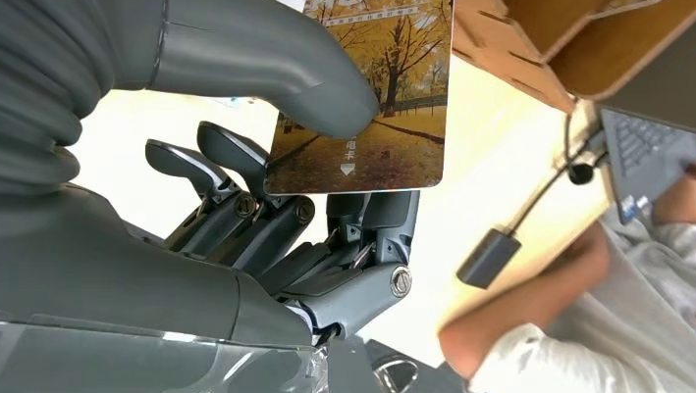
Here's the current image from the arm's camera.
Could you check which is nearer to the camera, the surface at (505,314) or the surface at (665,96)?
a: the surface at (505,314)
b: the surface at (665,96)
Answer: b
For the log: distance between the surface at (151,205) and the surface at (505,314)?
a: 19.8 centimeters
b: 41.7 centimeters
Answer: b
What distance separates the surface at (151,205) from the camera?
a: 267.3 centimeters
b: 129.1 centimeters
c: 30.1 centimeters
d: 62.3 centimeters
Answer: c
Camera distance of the surface at (622,104)?
a: 37.6 centimeters
b: 76.7 centimeters
c: 18.4 centimeters
d: 156.4 centimeters
Answer: a
The surface at (626,269) is how far from the camera?
a: 38.5 centimeters
b: 60.5 centimeters
Answer: b
How far are the surface at (665,96) and the surface at (622,104) from each other?
a: 4.3 centimeters
b: 8.1 centimeters
c: 2.2 centimeters
d: 15.6 centimeters
Answer: a
